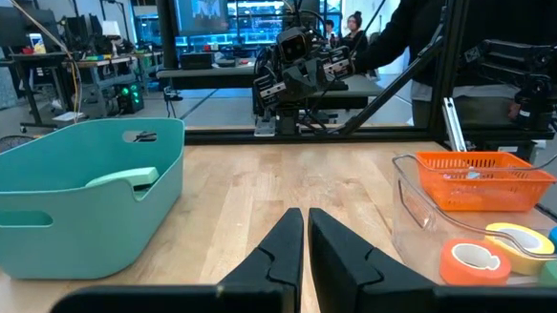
Do you think the point at (97, 106) or the point at (427, 258) is closer to the camera?
=> point at (427, 258)
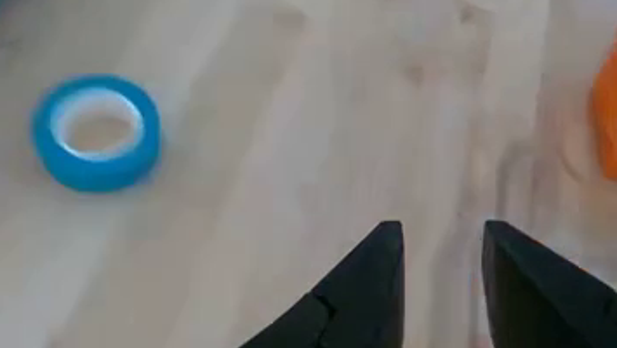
Do you think the point at (607, 176) or the point at (6, 84) is closer to the camera?
=> point at (6, 84)
